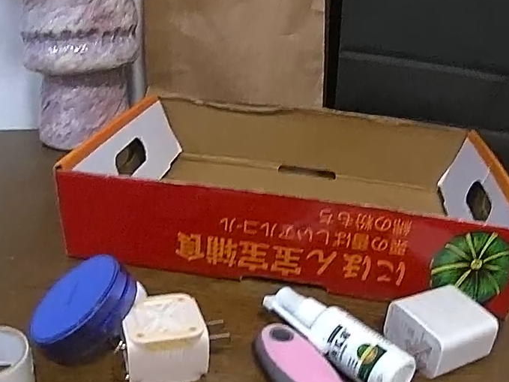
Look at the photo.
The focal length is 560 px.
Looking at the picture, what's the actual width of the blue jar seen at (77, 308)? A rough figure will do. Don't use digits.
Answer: six centimetres
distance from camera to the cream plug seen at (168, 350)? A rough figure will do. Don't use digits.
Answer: twenty-eight centimetres
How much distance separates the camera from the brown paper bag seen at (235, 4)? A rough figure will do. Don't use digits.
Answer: fifty-four centimetres
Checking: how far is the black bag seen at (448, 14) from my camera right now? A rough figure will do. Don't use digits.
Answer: forty-seven centimetres
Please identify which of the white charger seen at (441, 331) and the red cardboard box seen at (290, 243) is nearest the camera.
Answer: the white charger
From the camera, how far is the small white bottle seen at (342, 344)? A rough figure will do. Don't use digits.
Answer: twenty-eight centimetres
